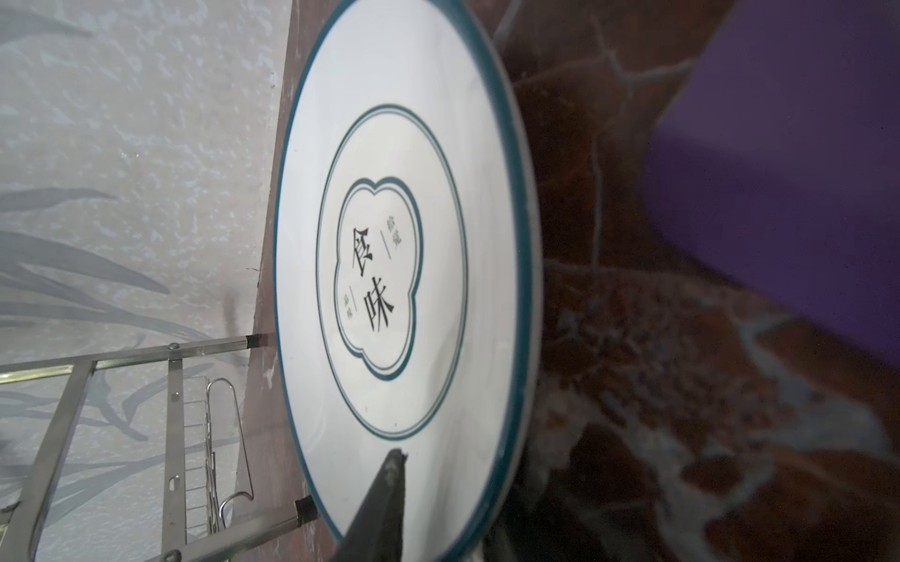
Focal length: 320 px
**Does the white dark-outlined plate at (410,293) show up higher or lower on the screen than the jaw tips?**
Higher

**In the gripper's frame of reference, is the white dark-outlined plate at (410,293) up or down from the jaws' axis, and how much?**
Up by 0.032m

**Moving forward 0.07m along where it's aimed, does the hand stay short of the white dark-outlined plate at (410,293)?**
No

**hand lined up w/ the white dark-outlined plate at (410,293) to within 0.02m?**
No

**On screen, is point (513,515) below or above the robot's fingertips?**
Below

